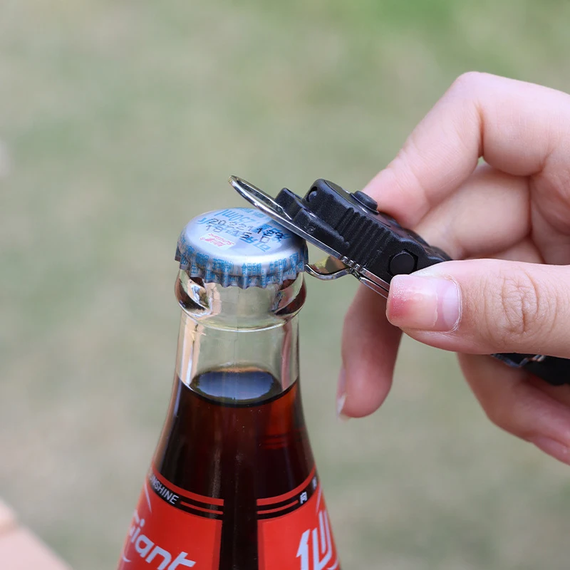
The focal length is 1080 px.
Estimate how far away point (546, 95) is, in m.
0.35
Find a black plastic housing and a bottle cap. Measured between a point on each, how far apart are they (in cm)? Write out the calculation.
Black plastic housing: at (359, 229), depth ≈ 26.0 cm
Bottle cap: at (240, 249), depth ≈ 24.8 cm
Difference across the image ≈ 2.9 cm
Depth difference = 26.0 − 24.8 = 1.2 cm
Straight-line distance = √(difference across the image² + depth difference²) = √(2.9² + 1.2²) = 3.1 cm
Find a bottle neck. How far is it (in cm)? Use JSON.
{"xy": [238, 338], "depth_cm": 26.8}
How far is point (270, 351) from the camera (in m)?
0.27
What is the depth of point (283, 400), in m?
0.28
